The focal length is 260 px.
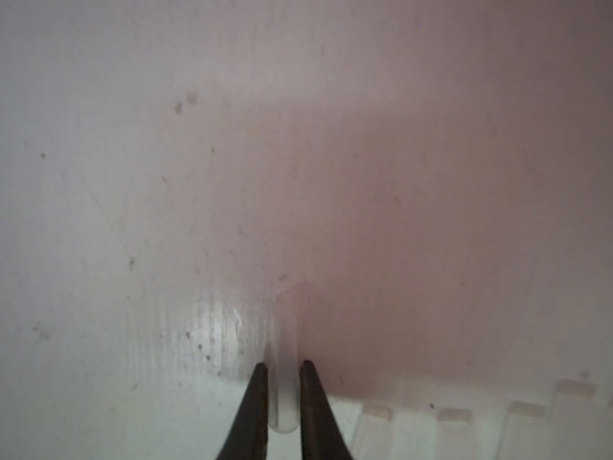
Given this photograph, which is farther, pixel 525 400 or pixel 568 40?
pixel 525 400

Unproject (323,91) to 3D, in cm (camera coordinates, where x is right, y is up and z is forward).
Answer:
(0.5, 3.9, 7.9)

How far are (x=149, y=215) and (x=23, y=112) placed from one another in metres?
0.05

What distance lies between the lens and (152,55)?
0.252ft

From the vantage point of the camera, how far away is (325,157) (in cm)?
8.2

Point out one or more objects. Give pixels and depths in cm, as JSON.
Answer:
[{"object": "translucent cap", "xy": [284, 411], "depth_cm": 10.0}]

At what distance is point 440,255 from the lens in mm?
88

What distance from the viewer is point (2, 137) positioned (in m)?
0.08

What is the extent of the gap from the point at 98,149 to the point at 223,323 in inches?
2.80

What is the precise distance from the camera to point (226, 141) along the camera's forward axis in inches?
3.21

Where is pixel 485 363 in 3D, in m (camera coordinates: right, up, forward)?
(0.062, -0.043, 0.095)

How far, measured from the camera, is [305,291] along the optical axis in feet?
0.30

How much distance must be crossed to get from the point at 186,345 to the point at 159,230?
0.04 m

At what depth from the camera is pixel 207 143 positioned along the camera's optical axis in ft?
0.27

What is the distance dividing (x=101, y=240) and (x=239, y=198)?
0.176ft

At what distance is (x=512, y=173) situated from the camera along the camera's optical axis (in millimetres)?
83
